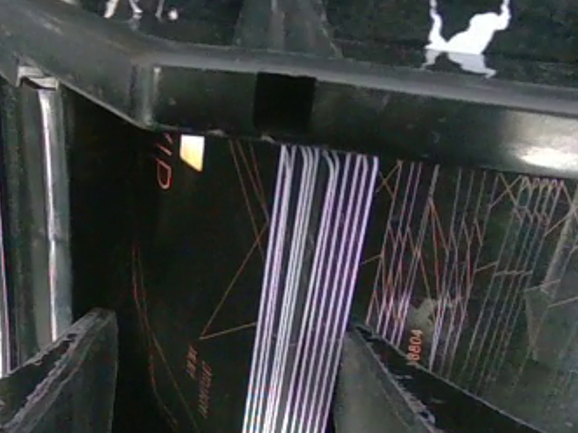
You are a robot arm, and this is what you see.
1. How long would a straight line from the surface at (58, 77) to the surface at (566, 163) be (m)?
approximately 0.072 meters
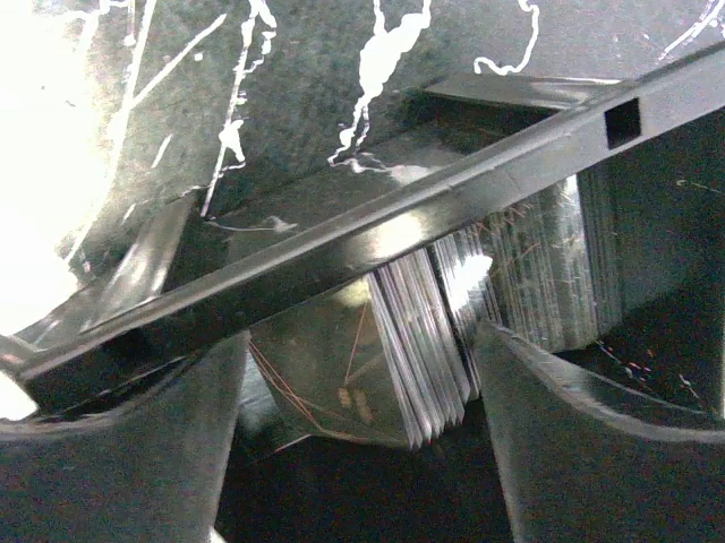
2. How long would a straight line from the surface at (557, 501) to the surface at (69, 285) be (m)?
approximately 0.147 meters
